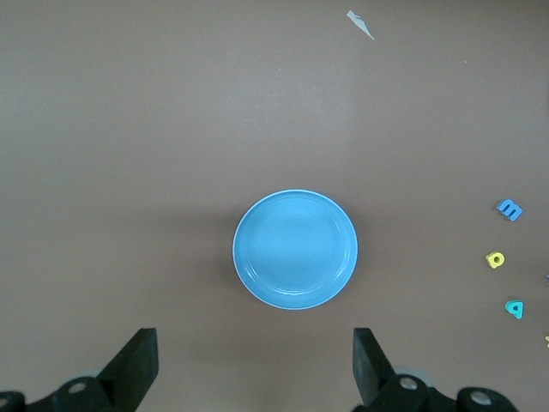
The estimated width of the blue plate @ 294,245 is 19.6 cm.
